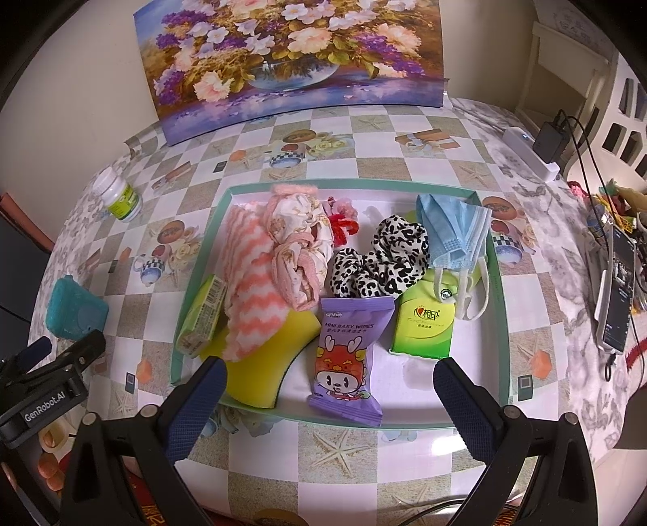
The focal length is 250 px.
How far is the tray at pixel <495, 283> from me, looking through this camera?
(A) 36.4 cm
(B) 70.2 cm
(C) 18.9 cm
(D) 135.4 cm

C

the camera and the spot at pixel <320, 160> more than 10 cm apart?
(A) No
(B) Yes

B

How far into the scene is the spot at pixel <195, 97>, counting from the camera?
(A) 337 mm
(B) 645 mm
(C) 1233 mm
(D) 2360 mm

A

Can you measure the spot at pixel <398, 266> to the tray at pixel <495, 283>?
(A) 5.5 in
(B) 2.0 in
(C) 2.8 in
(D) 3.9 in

D

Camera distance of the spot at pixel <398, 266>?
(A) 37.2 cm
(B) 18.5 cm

B

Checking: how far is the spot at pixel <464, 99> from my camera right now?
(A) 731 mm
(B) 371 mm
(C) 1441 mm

B

